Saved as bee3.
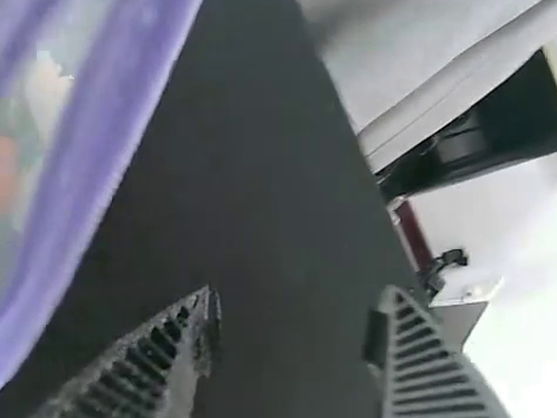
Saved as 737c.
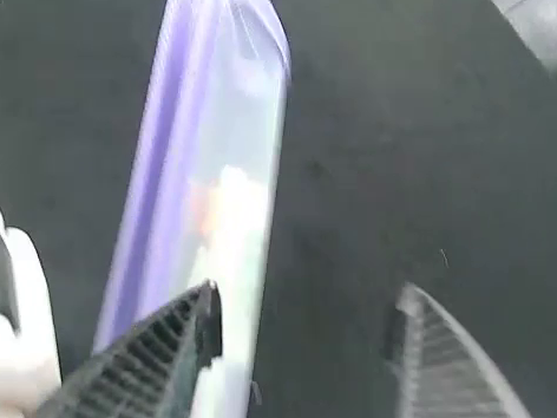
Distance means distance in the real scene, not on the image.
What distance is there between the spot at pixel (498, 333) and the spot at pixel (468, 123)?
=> Around 0.200 metres
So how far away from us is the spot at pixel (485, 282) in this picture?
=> Around 0.390 metres
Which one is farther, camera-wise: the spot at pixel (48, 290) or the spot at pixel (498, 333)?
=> The spot at pixel (498, 333)
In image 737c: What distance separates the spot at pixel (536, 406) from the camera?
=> Around 0.344 metres
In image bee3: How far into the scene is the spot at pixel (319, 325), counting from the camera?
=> Around 0.425 metres
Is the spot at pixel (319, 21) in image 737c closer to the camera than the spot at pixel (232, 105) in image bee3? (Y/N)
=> N
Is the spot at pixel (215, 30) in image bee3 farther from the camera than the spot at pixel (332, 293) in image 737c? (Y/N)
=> Y
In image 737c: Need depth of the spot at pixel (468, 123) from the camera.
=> Around 0.486 metres
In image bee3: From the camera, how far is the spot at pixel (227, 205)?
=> Around 0.392 metres
